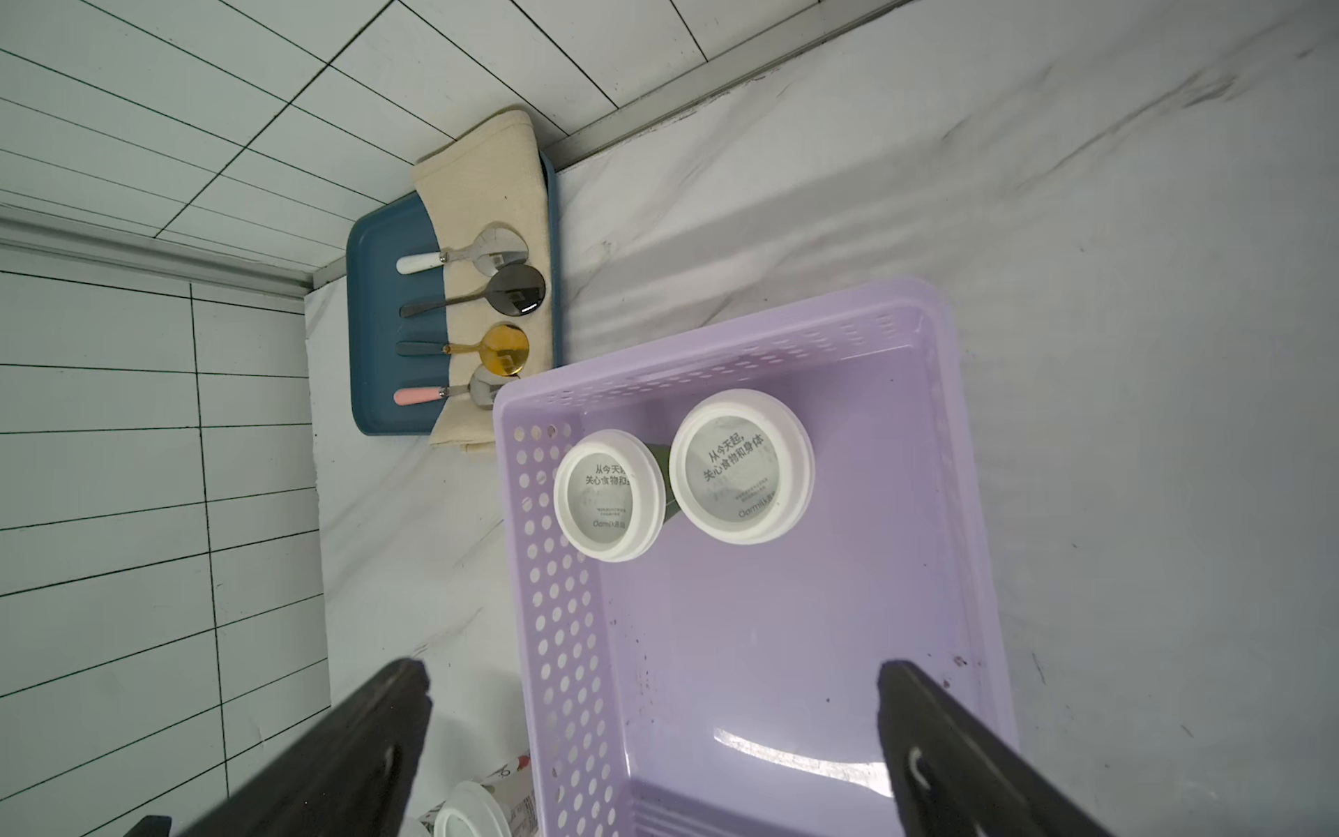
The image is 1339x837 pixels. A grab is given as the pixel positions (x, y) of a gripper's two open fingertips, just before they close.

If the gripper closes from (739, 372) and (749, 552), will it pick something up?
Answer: Yes

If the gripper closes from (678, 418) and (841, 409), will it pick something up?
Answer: Yes

